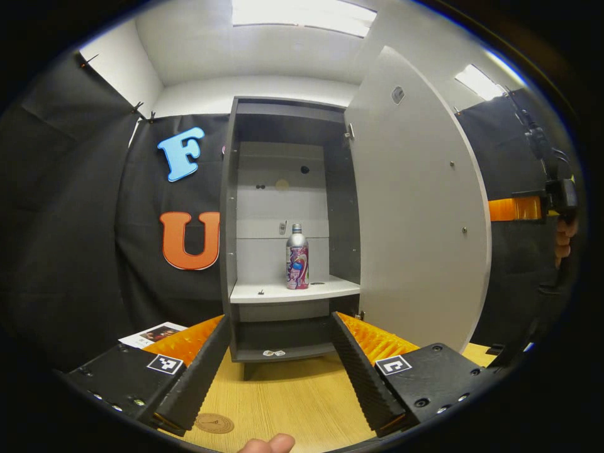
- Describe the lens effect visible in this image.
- Strong fisheye distortion with dark corners
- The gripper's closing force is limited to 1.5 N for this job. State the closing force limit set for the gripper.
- 1.5 N
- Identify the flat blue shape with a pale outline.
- A letter F
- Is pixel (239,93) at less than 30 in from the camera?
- No.
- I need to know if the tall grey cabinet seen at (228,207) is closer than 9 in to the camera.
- No.
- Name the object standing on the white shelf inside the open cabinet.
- It is a bottle with a colourful wrapper and a silvery top.
